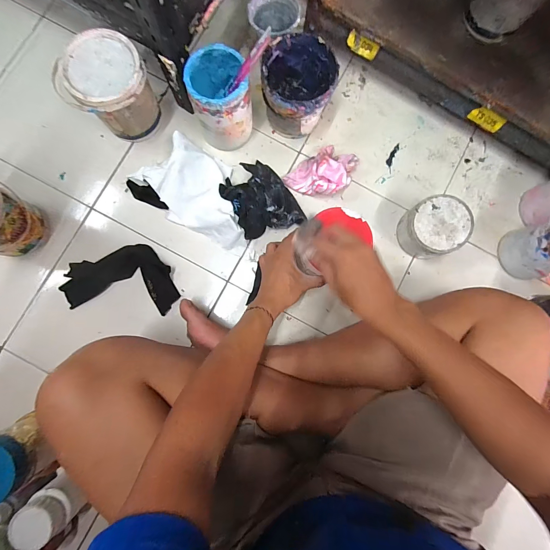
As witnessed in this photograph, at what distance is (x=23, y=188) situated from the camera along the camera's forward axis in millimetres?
561

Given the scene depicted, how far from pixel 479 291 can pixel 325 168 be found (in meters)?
0.330

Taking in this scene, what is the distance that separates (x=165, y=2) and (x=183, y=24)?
0.062 metres

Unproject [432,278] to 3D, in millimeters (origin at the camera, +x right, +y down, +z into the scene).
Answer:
(315, 6, 576)

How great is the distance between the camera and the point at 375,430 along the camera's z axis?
0.410 meters

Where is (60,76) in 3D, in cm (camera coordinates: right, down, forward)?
(-33.7, -31.1, 45.2)

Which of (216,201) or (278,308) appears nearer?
(278,308)

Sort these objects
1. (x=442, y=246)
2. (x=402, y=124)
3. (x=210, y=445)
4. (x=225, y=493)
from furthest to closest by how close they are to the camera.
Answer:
(x=402, y=124) > (x=442, y=246) > (x=225, y=493) > (x=210, y=445)

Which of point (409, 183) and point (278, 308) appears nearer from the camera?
point (278, 308)

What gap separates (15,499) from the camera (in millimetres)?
443

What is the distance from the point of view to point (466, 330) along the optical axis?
16.01 inches

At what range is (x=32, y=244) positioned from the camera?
1.744 ft

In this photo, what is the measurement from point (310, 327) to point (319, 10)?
0.590m

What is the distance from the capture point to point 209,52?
0.455 metres

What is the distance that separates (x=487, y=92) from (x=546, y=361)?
46.0 centimetres

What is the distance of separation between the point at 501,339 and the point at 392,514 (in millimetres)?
255

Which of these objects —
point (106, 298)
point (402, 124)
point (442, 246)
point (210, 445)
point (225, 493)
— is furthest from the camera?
point (402, 124)

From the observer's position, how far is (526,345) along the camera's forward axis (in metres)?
0.370

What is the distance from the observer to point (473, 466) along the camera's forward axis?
36.7 centimetres

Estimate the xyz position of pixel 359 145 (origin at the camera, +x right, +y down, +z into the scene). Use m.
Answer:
(0.175, -0.270, 0.599)

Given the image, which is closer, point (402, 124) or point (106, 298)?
point (106, 298)

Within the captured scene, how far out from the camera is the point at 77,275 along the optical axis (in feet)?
1.791

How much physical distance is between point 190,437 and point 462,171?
68.9cm
